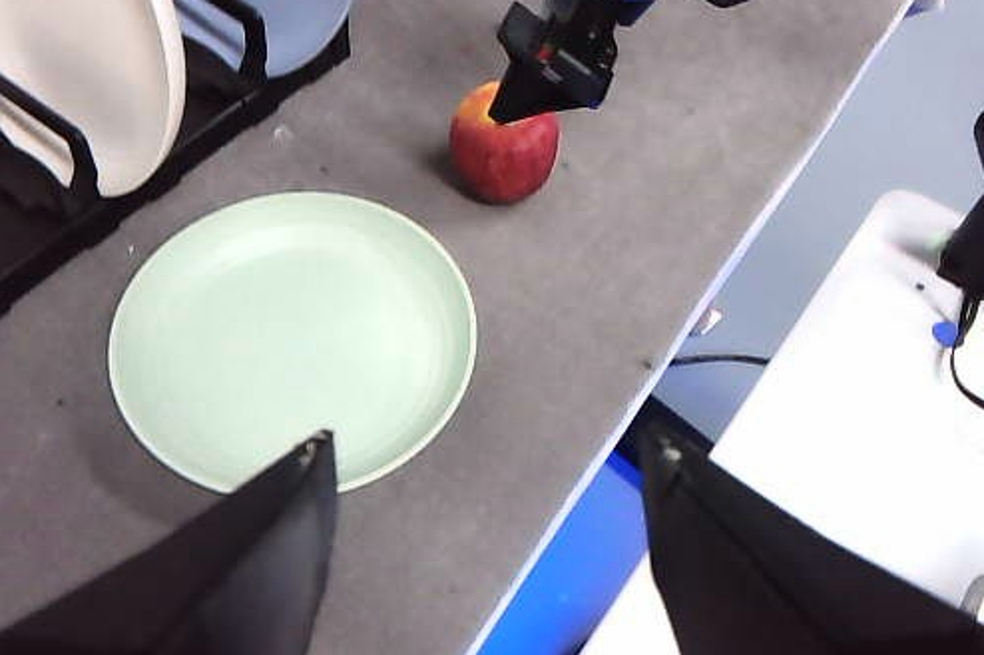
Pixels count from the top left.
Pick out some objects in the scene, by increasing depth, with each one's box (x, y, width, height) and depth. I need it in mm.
1. light green plate: [108, 193, 368, 299]; 524 mm
2. red apple: [450, 82, 110, 121]; 562 mm

